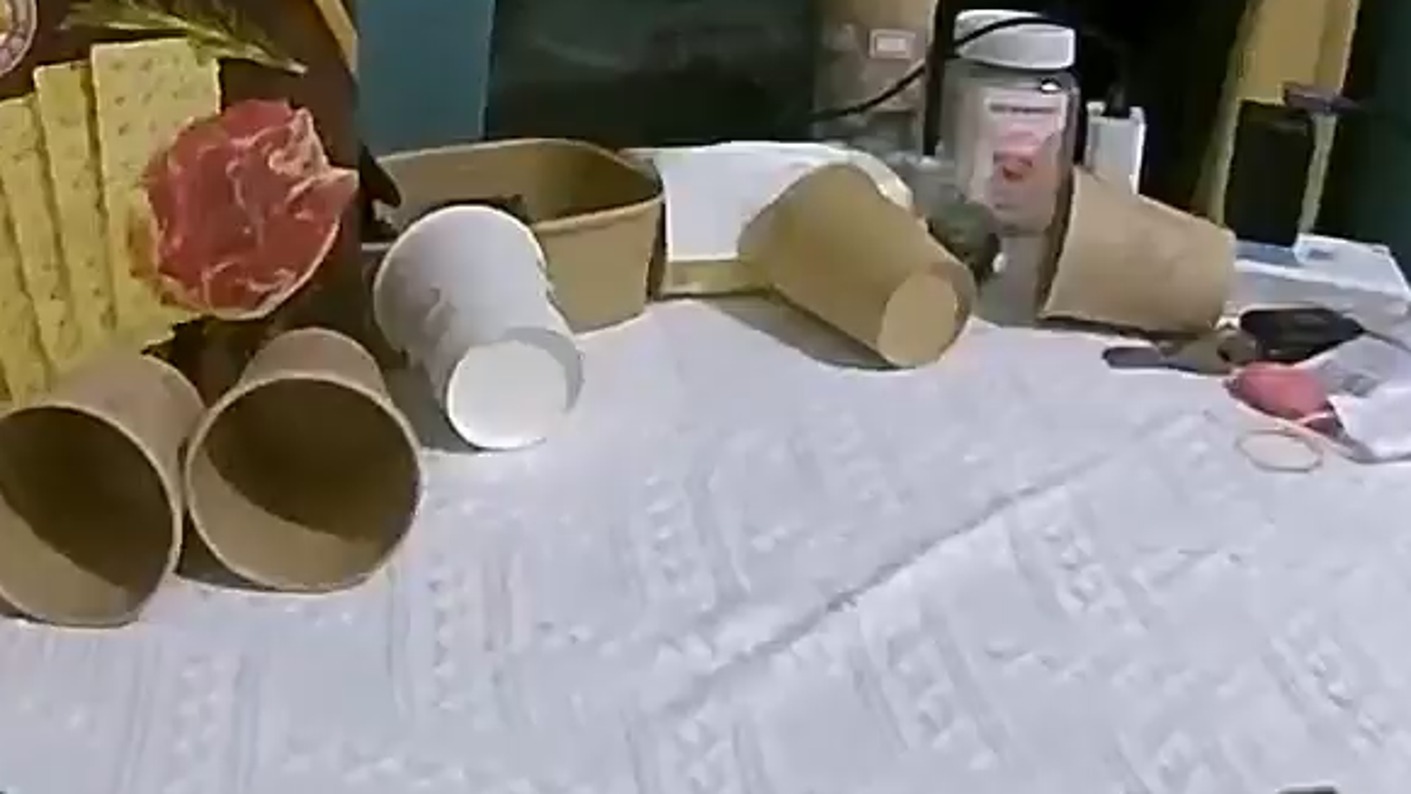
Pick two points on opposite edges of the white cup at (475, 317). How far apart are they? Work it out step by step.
Actual size ≈ 10.4 cm
Opposite edges: (423, 213), (537, 441)
Size in pixels = sqrt((537 - 423)^2 + (441 - 213)^2) = 255 px
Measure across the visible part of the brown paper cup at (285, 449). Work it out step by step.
Actual size ≈ 7.6 cm
Opposite edges: (223, 398), (399, 543)
Size in pixels = sqrt((399 - 223)^2 + (543 - 398)^2) = 228 px
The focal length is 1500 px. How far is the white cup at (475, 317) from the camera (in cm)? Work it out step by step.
Depth = focal length * actual size / size in pixels = 1500 * 10.4 / 255 = 61.2 cm
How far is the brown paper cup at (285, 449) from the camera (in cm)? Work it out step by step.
Depth = focal length * actual size / size in pixels = 1500 * 7.6 / 228 = 50.0 cm
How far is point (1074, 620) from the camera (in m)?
0.473
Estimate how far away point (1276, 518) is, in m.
0.536
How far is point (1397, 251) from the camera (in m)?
1.168
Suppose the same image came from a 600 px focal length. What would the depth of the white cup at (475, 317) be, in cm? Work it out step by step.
Depth = focal length * actual size / size in pixels = 600 * 10.4 / 255 = 24.5 cm
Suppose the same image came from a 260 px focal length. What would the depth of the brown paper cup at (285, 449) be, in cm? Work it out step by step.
Depth = focal length * actual size / size in pixels = 260 * 7.6 / 228 = 8.7 cm
